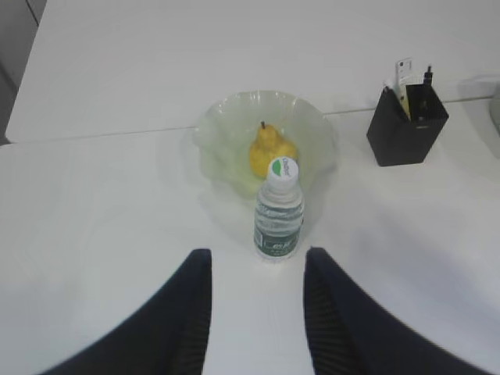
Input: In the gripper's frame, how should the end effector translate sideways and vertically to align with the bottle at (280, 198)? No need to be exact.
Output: The gripper should go 3 centimetres to the right and 10 centimetres down.
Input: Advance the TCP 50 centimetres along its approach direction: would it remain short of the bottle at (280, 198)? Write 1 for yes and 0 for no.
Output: 0
